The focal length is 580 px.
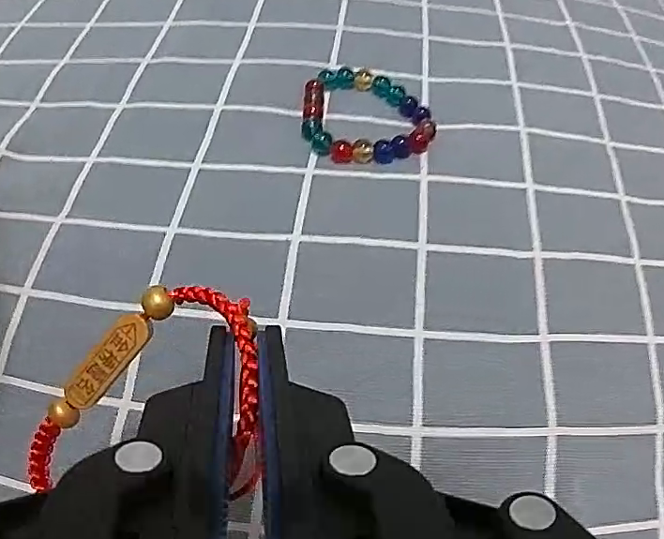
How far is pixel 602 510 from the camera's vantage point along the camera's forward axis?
0.588 feet

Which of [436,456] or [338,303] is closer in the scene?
[436,456]

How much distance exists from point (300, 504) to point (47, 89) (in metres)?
0.28

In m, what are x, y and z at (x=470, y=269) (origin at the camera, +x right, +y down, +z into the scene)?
(0.055, 0.001, 0.226)

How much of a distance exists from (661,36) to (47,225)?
40.1 cm

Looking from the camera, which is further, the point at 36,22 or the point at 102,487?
the point at 36,22

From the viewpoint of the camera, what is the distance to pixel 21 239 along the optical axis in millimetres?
217

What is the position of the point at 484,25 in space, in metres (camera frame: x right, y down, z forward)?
(0.097, -0.146, 0.324)

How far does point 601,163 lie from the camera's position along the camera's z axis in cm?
26.3

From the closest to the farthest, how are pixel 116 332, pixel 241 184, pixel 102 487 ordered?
pixel 102 487 < pixel 116 332 < pixel 241 184

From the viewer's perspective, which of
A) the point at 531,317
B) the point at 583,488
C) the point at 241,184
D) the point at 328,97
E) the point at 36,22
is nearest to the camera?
the point at 583,488

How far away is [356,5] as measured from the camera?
1.073 ft

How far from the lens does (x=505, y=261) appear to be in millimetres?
230

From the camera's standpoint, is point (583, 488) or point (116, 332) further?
point (583, 488)

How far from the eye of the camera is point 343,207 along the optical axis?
0.782 feet

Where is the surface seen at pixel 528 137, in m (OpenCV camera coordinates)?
(0.099, -0.063, 0.270)

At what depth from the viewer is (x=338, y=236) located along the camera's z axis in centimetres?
23.0

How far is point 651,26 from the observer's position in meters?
0.34

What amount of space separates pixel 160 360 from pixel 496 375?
0.12 m

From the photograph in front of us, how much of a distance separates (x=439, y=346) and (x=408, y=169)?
3.36 inches

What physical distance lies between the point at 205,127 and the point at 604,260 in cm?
19.1

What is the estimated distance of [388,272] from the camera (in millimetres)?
223

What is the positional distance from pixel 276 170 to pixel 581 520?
18.8cm
